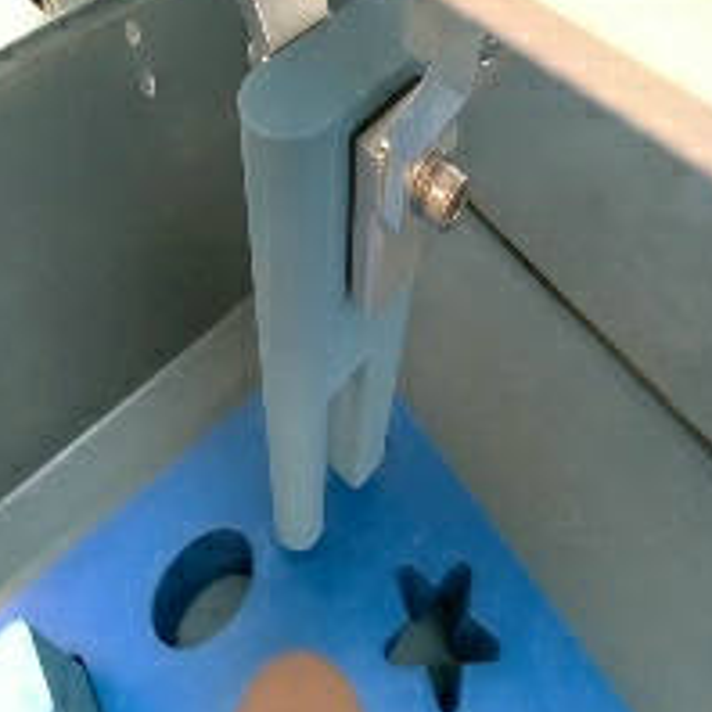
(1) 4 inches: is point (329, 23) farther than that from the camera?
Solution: yep
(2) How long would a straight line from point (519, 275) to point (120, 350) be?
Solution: ~25.0 centimetres
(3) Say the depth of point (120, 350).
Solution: ~30.2 centimetres
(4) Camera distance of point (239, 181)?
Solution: ~31.5 centimetres
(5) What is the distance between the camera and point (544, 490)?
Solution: ~31.1 centimetres
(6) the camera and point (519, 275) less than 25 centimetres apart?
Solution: nope
